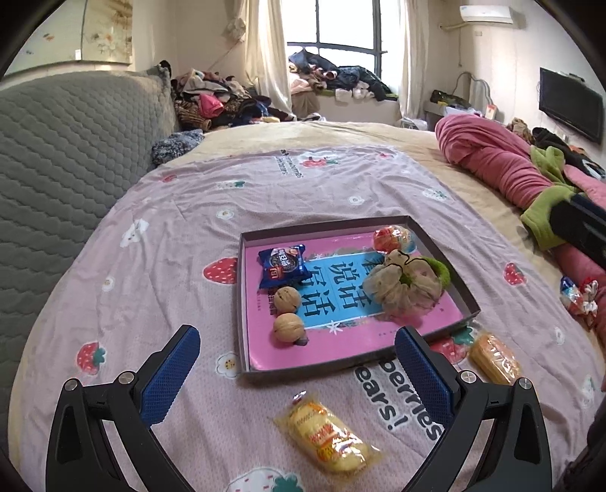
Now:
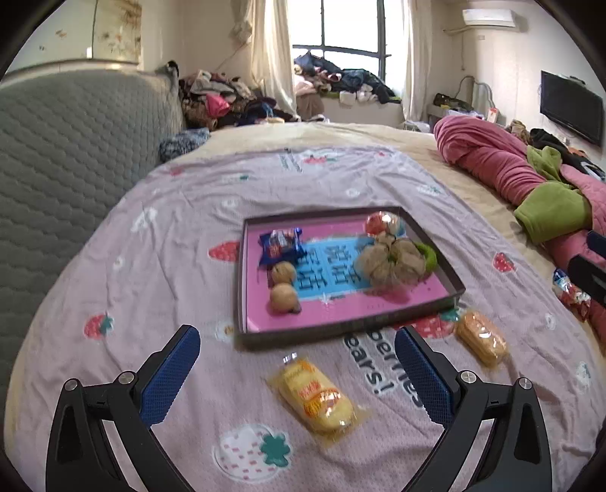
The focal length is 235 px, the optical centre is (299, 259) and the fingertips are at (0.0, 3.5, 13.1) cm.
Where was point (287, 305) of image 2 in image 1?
[292, 337]
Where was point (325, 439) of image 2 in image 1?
[338, 478]
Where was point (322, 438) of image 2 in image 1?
[335, 477]
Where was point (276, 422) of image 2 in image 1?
[287, 464]
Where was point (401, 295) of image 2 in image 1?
[414, 319]
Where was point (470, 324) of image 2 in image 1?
[485, 349]
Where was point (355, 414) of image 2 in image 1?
[370, 456]
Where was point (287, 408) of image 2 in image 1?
[297, 450]
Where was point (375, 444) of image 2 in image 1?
[389, 480]
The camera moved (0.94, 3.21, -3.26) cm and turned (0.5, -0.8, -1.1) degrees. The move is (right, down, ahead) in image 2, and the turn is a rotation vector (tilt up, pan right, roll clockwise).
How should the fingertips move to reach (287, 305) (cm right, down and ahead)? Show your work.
In image 1: (292, 337)
Lens distortion: too large to triangulate
Depth by eye ~ 27.7 cm
Right of the camera = (x - centre x) * depth / focal length = (287 - 299) * 27.7 / 235 = -1.4 cm
Down from the camera = (y - centre y) * depth / focal length = (305 - 259) * 27.7 / 235 = 5.4 cm
From the fingertips = (right, down, depth) - fingertips = (-1.4, 5.4, 27.7) - (0.0, 3.5, 13.1) = (-1.4, 1.9, 14.6) cm
Between the fingers? no
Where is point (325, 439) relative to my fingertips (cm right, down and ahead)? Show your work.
In image 1: (338, 478)
Lens distortion: too large to triangulate
Depth by eye ~ 16.6 cm
Right of the camera ~ 2.3 cm
Down from the camera ~ 16.3 cm
From the fingertips = (right, down, depth) - fingertips = (2.3, 16.3, 16.6) - (0.0, 3.5, 13.1) = (2.3, 12.8, 3.5) cm
Between the fingers? no
